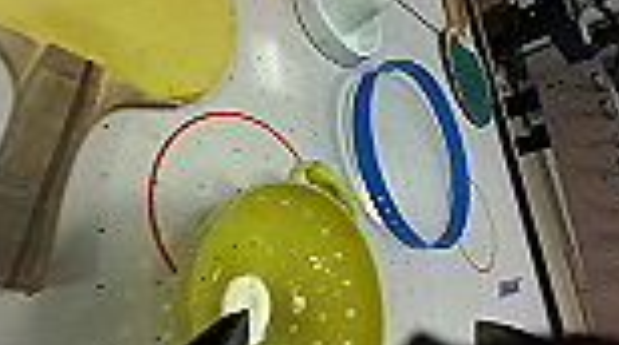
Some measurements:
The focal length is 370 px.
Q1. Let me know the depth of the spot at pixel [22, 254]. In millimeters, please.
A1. 125 millimeters

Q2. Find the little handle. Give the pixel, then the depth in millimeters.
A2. [327, 182], 206 millimeters

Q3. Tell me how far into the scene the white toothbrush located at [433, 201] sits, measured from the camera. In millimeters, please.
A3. I can't spot any white toothbrush.

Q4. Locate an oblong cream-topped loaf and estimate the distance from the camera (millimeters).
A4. I don't see any oblong cream-topped loaf in this image.

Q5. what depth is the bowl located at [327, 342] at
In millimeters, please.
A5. 210 millimeters

